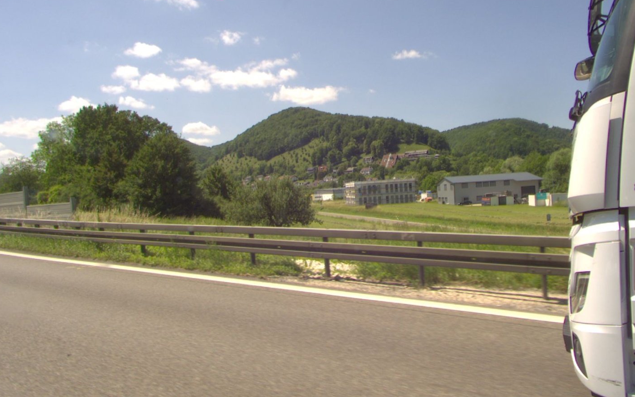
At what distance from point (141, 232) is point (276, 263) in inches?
224

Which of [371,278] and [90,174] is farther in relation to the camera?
[90,174]

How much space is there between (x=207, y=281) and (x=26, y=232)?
34.3 feet

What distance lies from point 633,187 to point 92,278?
922 cm

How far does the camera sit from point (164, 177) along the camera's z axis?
2105 inches

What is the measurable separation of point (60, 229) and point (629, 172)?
15.2m

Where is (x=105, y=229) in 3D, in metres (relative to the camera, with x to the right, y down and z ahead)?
(-6.46, 0.91, 13.59)

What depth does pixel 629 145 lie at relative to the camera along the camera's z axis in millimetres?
2674

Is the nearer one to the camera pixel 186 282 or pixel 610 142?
pixel 610 142

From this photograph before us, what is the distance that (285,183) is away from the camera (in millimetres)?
49870

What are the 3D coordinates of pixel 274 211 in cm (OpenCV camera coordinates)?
(-493, 149, 5071)

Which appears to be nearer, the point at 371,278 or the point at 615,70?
the point at 615,70

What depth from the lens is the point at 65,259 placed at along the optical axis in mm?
12077

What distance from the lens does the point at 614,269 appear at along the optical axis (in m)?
2.84

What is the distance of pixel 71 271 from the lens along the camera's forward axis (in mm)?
9948

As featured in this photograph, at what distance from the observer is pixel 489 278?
807 cm

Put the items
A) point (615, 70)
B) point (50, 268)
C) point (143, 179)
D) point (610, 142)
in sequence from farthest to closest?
point (143, 179) → point (50, 268) → point (615, 70) → point (610, 142)

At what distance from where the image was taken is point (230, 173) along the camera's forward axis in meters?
76.0

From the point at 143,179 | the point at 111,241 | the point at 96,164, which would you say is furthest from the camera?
the point at 96,164

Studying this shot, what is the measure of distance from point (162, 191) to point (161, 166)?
357cm

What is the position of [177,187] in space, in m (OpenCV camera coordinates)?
(-16.27, -1.22, 51.65)

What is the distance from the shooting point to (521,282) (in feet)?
25.9

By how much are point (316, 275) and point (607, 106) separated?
21.6 ft
